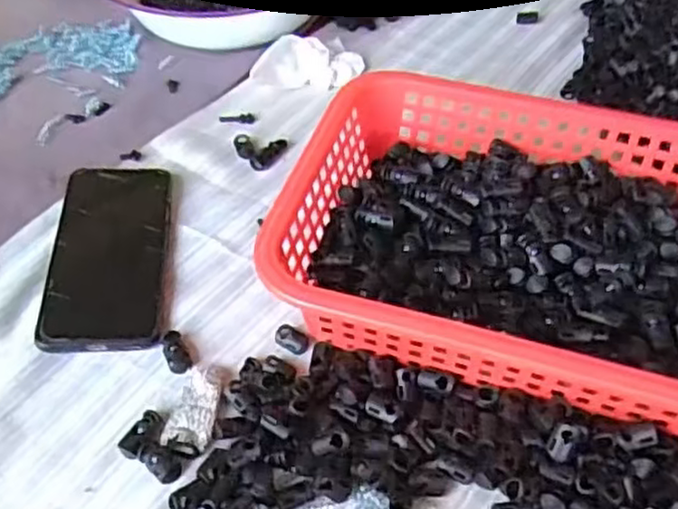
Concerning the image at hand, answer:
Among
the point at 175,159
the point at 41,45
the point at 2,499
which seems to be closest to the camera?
the point at 2,499

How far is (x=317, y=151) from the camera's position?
1.416ft

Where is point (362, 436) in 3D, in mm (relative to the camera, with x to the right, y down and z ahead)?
(13, 100, 384)

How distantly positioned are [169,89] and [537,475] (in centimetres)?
43.5

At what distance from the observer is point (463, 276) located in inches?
15.48

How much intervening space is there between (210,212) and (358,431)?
203 millimetres

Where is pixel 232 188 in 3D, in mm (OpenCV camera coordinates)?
(-80, -49, 521)

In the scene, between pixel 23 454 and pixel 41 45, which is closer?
pixel 23 454

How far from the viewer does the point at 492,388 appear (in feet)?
1.305

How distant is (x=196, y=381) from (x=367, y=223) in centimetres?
13.9

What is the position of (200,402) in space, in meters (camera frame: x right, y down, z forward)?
(-0.079, 0.085, 0.398)

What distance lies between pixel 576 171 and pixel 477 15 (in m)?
0.296

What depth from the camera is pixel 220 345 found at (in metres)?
0.430

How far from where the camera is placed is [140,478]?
0.370m

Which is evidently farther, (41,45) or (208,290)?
(41,45)

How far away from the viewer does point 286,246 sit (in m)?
0.399

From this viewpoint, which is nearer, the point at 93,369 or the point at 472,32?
the point at 93,369

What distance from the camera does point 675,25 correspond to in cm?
59.6

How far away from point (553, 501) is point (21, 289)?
345 mm

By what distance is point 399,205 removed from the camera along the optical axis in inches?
17.25

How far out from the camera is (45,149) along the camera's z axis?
1.791 feet

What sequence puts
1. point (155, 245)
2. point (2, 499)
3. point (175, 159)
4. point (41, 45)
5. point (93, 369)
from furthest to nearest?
point (41, 45) > point (175, 159) > point (155, 245) > point (93, 369) > point (2, 499)

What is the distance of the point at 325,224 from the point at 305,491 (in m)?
0.165
